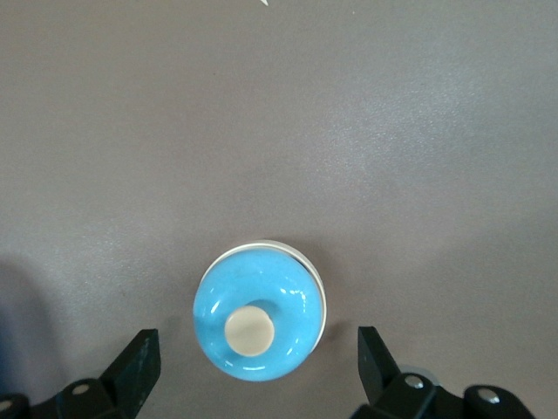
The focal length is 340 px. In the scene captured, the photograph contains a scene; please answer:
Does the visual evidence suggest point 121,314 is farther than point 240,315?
Yes

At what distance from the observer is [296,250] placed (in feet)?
0.56

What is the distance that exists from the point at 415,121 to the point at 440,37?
0.144 feet

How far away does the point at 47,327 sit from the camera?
182 mm

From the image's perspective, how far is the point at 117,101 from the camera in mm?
179

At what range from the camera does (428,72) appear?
0.546 feet

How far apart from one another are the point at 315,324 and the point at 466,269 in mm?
81

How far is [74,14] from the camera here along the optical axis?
0.592ft

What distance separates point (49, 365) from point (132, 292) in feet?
0.20

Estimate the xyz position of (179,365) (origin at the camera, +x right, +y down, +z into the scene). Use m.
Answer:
(-0.054, 0.081, 0.177)

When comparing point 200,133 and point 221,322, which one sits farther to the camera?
point 200,133

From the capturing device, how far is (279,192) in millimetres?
172

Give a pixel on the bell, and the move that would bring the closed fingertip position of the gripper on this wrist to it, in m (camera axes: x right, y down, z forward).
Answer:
(260,322), offset (0.002, -0.015, -0.027)

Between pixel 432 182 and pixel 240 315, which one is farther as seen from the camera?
pixel 432 182

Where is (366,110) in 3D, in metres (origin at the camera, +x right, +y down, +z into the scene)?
(0.043, -0.050, 0.169)

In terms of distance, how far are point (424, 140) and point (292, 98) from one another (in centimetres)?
6.9

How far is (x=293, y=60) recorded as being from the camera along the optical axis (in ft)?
0.56

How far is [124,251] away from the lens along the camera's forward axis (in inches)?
7.02
